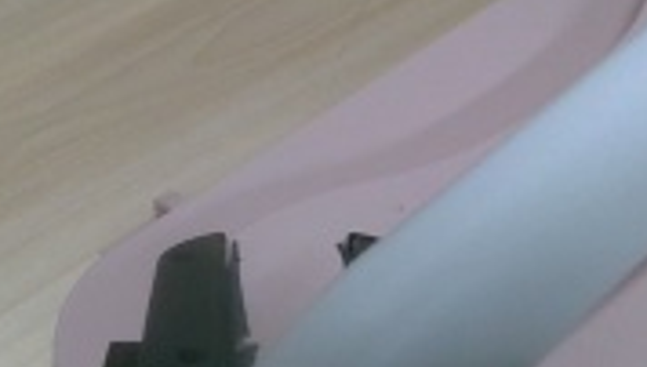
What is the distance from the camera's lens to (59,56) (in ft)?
1.04

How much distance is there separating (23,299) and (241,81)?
127mm

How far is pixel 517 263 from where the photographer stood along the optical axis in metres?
0.08

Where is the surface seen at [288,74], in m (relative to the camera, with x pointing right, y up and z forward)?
(-0.016, 0.046, 0.340)

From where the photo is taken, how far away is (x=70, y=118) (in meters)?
0.31

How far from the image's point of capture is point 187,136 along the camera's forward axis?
319 mm

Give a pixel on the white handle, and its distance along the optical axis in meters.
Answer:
(568,234), 0.078 meters

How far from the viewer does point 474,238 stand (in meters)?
0.08

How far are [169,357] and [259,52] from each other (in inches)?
10.40

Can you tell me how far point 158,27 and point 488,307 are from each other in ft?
0.92

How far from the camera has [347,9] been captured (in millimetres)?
358

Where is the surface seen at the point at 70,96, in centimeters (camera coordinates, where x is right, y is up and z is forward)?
(-10.2, 3.5, 31.2)

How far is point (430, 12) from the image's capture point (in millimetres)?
369

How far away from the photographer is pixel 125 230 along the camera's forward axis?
299mm
